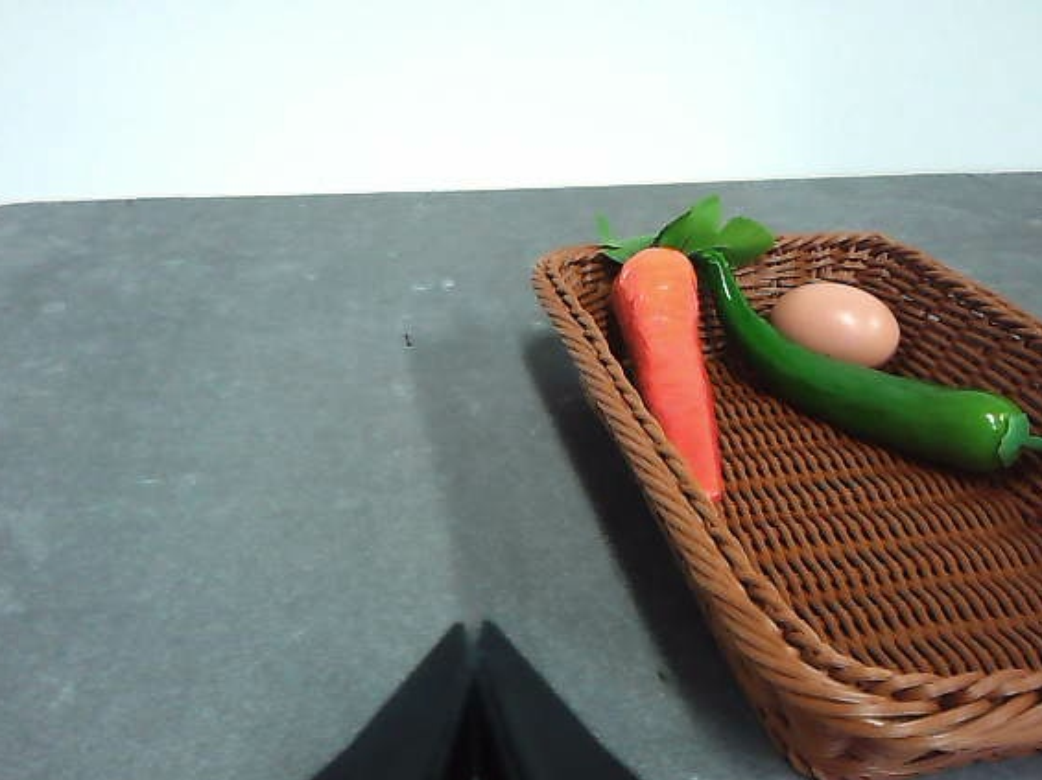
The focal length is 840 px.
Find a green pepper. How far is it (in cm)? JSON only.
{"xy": [943, 425], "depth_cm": 33.1}
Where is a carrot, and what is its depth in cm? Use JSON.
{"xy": [655, 286], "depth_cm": 38.6}
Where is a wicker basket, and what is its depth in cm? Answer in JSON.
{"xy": [873, 585], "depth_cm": 29.2}
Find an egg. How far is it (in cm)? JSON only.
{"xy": [840, 321], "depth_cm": 39.6}
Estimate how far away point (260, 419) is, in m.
0.41
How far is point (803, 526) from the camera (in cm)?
31.9
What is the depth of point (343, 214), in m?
0.68
